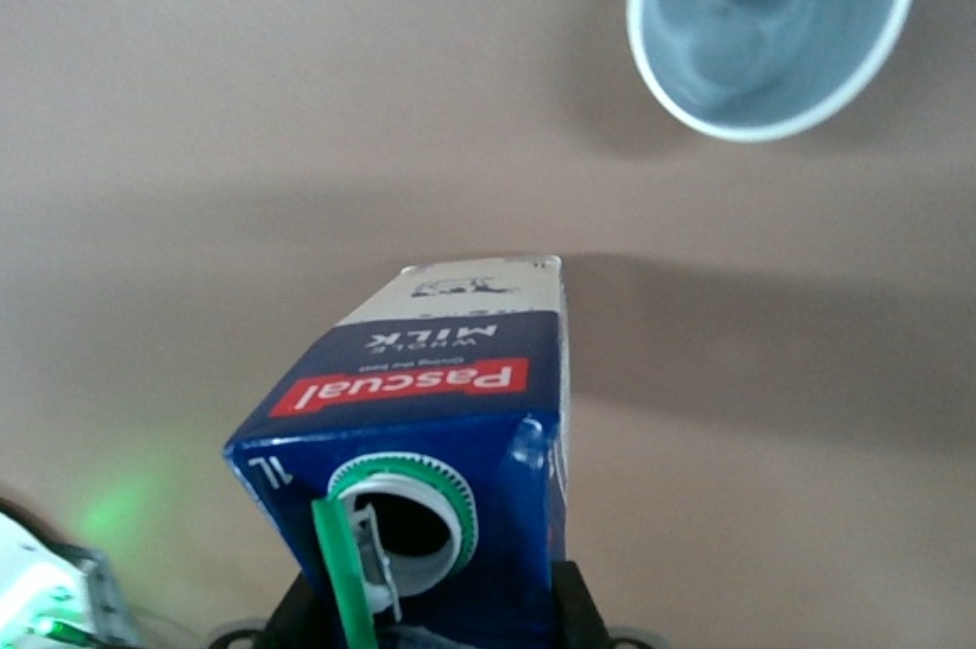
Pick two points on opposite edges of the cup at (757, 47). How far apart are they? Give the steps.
True size ≈ 8.1 cm
Edge pixels: (631, 47), (892, 47)
Apparent size = 892 - 631 = 261 px
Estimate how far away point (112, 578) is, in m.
0.555
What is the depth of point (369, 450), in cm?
10.9
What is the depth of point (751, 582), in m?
0.422
